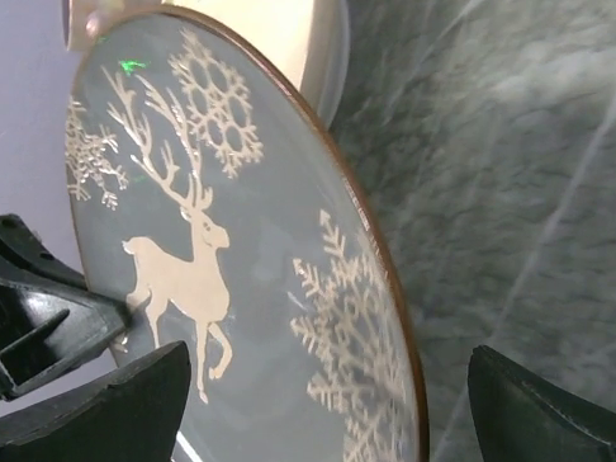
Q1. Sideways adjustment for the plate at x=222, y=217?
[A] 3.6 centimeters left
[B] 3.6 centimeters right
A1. A

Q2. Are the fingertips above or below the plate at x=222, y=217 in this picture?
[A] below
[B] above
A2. A

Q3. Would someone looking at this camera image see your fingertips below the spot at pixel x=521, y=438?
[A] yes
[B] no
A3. B

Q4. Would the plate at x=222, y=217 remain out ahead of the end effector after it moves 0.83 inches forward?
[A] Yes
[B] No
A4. A

